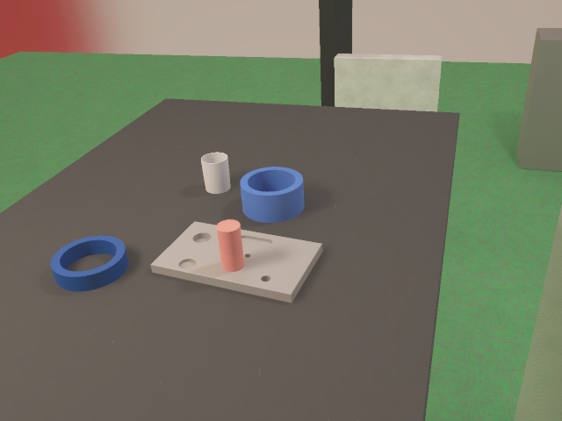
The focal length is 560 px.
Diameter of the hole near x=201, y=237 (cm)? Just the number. 2.7
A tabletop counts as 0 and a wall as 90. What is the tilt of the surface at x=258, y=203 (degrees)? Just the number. 90
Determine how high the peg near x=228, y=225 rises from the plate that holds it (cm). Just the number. 6.2
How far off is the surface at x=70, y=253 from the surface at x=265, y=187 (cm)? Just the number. 32.0
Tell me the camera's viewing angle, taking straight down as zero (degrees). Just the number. 60
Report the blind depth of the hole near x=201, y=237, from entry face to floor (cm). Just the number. 1.0
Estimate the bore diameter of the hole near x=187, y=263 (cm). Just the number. 2.3
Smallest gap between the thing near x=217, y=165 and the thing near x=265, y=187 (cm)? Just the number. 5.2
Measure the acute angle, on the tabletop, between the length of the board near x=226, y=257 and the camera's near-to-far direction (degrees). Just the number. 65
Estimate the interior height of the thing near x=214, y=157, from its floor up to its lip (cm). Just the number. 5.1
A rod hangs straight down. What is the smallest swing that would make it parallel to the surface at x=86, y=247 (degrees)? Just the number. 0
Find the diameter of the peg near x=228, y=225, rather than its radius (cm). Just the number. 3.0
